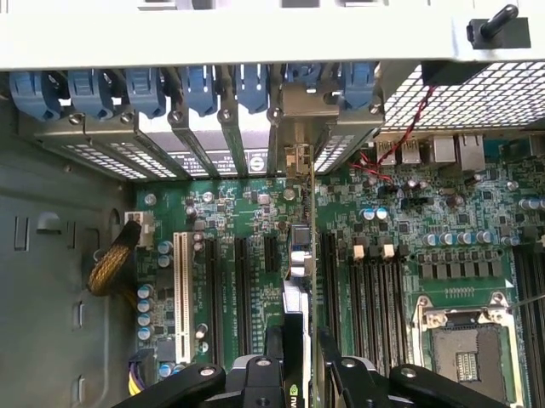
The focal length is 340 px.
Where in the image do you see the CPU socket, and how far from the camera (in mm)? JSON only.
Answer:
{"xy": [465, 349], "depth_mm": 236}

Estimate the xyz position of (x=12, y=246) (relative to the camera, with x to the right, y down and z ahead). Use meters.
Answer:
(-0.102, 0.015, 0.130)

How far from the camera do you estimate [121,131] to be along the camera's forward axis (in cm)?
13.5

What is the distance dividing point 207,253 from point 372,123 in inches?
5.81

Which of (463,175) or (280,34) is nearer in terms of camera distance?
(280,34)

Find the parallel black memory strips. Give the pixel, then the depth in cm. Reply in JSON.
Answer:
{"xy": [378, 285], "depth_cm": 23.9}

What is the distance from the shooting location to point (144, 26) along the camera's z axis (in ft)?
0.31

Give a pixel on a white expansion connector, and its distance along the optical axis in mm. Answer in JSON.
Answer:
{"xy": [180, 290], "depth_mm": 228}

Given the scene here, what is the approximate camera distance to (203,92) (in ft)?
0.40

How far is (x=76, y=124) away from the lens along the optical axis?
0.13 metres

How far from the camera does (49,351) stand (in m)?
0.15

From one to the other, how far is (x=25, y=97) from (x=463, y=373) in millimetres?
297

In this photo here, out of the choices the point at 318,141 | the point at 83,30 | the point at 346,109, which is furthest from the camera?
the point at 318,141

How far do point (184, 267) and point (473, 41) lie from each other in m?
0.20

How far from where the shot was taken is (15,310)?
131 mm

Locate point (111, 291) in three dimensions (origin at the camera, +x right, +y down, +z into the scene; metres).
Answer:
(-0.099, 0.052, 0.207)

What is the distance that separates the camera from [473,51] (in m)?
0.10

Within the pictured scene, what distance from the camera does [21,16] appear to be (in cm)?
9.4

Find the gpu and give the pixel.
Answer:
(295, 319)

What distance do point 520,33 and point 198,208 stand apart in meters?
0.20

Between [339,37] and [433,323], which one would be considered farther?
[433,323]
